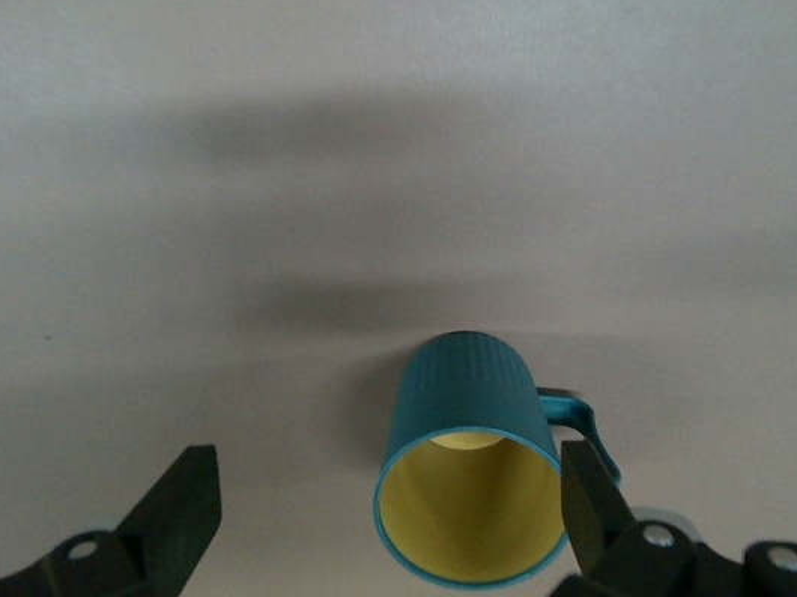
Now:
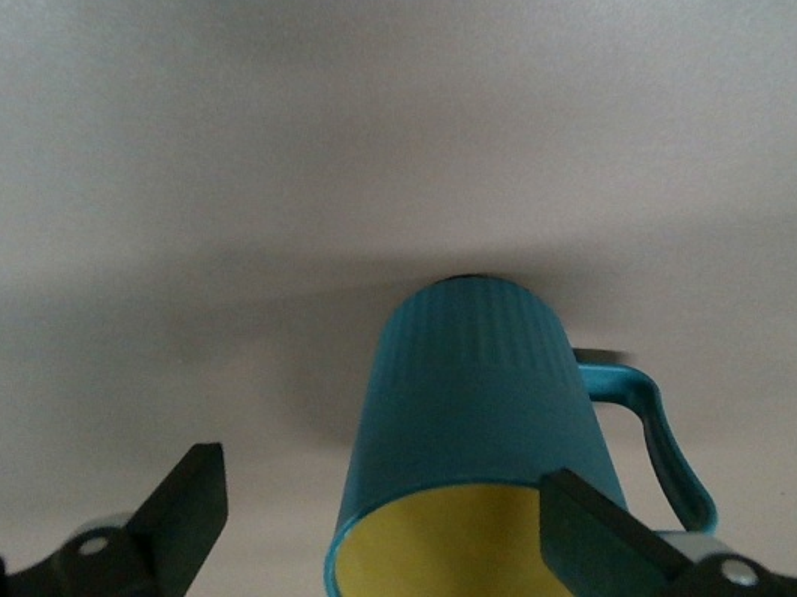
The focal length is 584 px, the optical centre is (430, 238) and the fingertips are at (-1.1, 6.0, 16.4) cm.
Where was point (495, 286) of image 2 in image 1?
[482, 338]
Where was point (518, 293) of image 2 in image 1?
[497, 344]
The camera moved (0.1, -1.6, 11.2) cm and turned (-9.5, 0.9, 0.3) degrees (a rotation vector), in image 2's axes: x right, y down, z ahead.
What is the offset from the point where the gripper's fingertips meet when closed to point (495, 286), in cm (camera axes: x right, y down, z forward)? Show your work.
Match in image 1: (482, 338)
Lens distortion: small
With the camera's turn undone = (482, 338) rotated by (9.5, -0.9, -0.3) degrees = (472, 240)
Disparity in y = 240 − 286 = -46 px
Pixels from centre = 240 − 238 = 2 px
Depth = (focal length × move down − pixels from centre × move ahead) / disparity = (584 × (-1.6) − 2 × 11.2) / (-46) = (-934.4 − 22.4) / (-46) = -956.8 / (-46) = 20.8 cm
Right of the camera = (x − centre x) × depth / focal length = (495 − 430) × 20.8 / 584 = 2.3 cm
Down from the camera = (y − centre y) × depth / focal length = (286 − 238) × 20.8 / 584 = 1.7 cm
Offset = (right, down, depth) − fingertips = (2.3, 1.7, 20.8) − (-1.1, 6.0, 16.4) = (3.4, -4.3, 4.4) cm
Between the fingers? no
